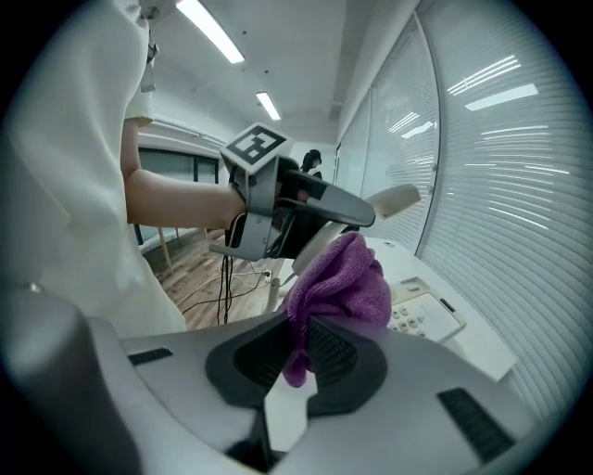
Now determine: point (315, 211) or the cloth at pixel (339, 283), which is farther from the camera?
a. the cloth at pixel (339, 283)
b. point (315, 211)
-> b. point (315, 211)
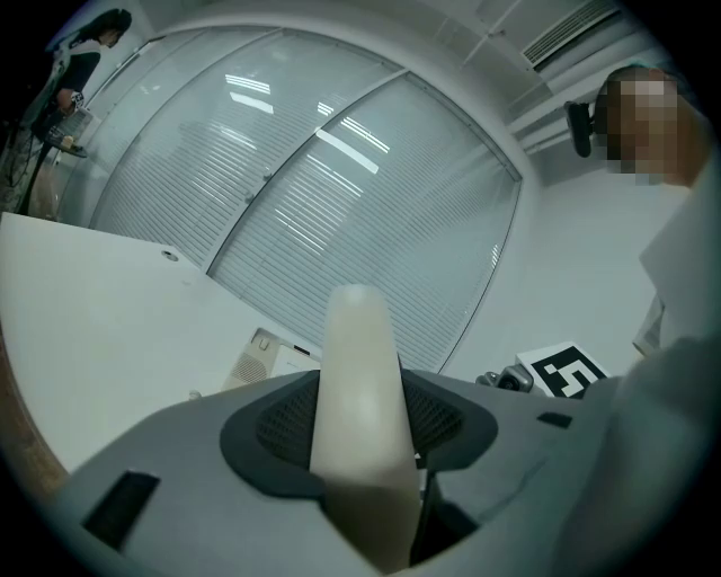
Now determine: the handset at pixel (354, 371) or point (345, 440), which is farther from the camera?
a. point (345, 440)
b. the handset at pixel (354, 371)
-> b. the handset at pixel (354, 371)
